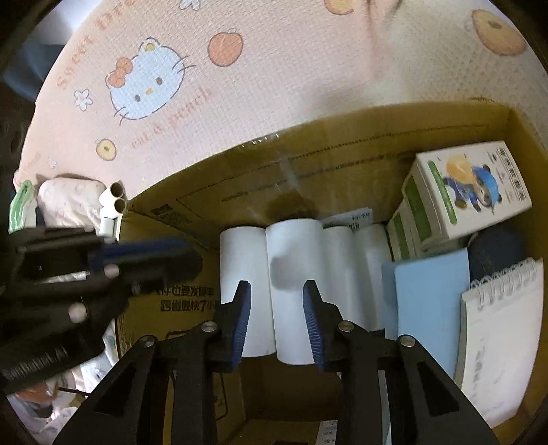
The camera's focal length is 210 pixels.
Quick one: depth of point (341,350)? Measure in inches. 2.7 inches, roughly.
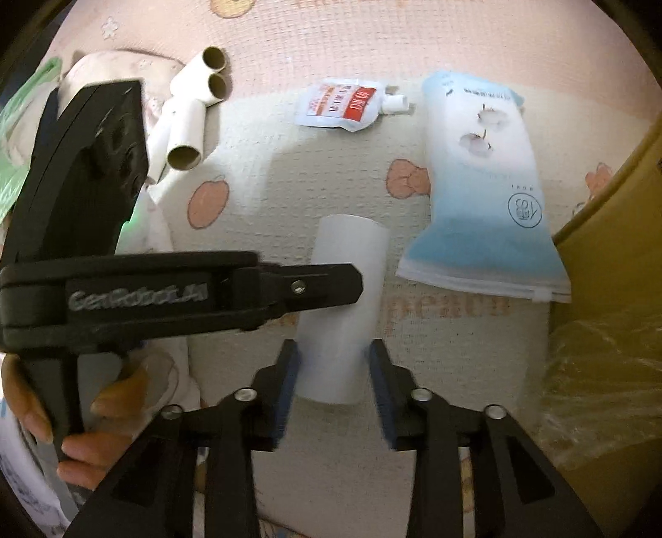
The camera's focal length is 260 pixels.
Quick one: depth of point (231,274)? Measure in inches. 2.9 inches, roughly.
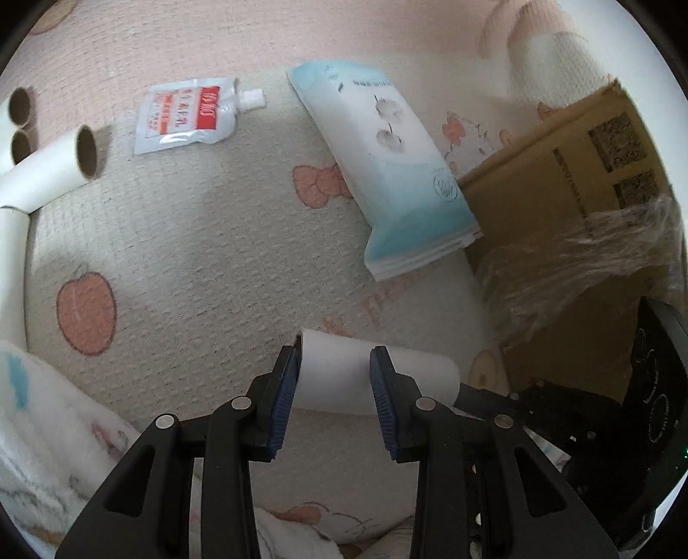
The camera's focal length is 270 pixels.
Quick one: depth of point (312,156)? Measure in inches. 6.8 inches, roughly.
